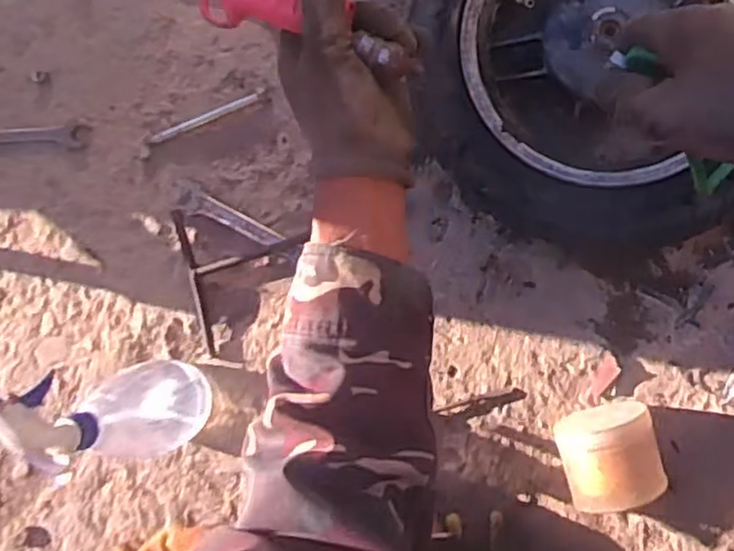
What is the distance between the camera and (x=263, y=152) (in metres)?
0.705

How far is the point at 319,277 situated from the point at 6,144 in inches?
21.19

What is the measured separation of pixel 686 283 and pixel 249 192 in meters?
0.446

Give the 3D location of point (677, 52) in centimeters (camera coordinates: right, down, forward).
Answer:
(15.9, -11.3, 30.4)

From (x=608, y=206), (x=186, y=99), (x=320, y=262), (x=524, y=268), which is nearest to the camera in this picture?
(x=320, y=262)

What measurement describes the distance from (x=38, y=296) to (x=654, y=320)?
63.7 centimetres

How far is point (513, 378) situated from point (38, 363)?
49.6 centimetres

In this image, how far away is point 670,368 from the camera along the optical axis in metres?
0.580

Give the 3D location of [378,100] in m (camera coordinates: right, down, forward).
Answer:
(0.009, -0.112, 0.415)

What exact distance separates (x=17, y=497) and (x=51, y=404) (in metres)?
0.099

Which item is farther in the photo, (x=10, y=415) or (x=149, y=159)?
(x=149, y=159)

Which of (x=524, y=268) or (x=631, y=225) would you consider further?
(x=524, y=268)

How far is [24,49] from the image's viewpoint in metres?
0.783

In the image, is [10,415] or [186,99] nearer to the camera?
[10,415]

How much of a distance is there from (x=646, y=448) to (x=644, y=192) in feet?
0.696

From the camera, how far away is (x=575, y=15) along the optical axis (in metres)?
0.547

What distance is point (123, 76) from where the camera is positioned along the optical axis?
75.7cm

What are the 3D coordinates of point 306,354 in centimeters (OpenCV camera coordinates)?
(-3.2, 4.4, 41.5)

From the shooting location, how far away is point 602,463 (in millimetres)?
530

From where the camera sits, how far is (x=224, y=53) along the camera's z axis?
0.716 m

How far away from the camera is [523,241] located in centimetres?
62.4

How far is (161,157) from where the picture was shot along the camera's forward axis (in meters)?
0.743

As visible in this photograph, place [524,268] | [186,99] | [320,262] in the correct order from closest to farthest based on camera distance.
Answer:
[320,262]
[524,268]
[186,99]
